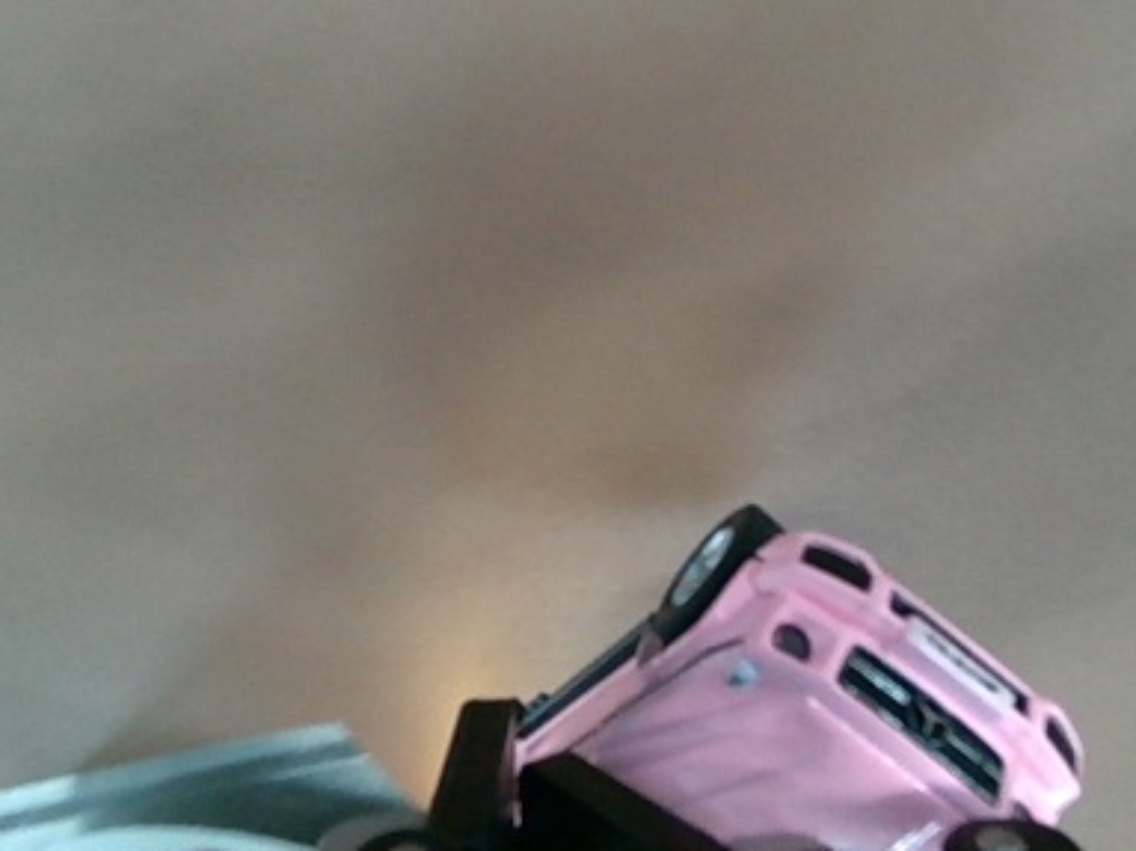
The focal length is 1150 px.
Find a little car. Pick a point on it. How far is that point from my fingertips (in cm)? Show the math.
Where the fingertips would meet: pixel (536, 772), depth ≈ 16.4 cm
Little car: pixel (799, 707), depth ≈ 13.5 cm
Forward = object depth - fingertip depth = 13.5 - 16.4 = -2.9 cm
Right of the fingertips ≈ 3.3 cm
Down from the fingertips ≈ -1.8 cm
Distance = √(forward² + right² + down²) = √((-2.9)² + 3.3² + (-1.8)²) = 4.7 cm
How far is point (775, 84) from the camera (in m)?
0.165
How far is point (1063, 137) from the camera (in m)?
0.166
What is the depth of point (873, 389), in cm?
20.1
